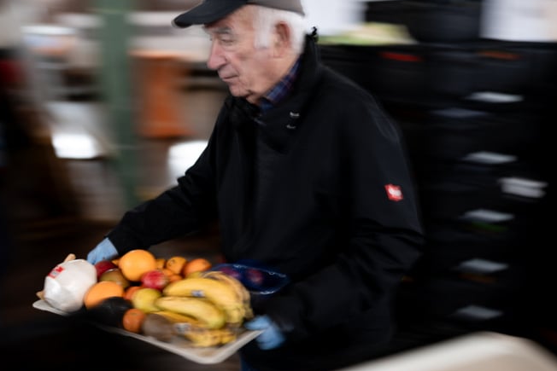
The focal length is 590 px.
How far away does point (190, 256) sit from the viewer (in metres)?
4.32

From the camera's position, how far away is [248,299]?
120cm

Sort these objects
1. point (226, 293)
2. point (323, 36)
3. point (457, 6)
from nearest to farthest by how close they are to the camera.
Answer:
point (226, 293)
point (457, 6)
point (323, 36)

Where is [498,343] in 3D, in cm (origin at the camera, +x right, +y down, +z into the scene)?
(35, 25, 95)

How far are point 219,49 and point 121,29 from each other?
3.00 metres

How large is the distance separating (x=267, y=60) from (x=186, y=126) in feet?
23.3

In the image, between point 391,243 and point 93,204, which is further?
point 93,204

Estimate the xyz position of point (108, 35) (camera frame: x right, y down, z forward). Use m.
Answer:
(-1.18, -1.04, 4.12)

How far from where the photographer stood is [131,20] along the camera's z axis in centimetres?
414

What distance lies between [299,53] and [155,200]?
23.6 inches

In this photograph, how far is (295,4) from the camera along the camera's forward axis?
1.38 m

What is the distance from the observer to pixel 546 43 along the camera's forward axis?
2.74 meters

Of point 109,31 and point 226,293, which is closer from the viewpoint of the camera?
point 226,293

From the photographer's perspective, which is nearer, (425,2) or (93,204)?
(425,2)

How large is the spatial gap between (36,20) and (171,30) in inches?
97.0

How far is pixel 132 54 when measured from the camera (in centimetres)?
418

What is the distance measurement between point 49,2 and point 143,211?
30.5 ft

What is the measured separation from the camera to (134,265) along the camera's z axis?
4.68 ft

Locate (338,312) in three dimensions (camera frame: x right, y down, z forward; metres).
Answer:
(0.13, 0.27, 1.23)

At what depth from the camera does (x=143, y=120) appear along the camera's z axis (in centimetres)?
437

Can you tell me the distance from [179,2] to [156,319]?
6.39 meters

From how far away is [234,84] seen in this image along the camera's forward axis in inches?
55.3

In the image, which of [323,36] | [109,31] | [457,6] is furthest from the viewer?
[109,31]
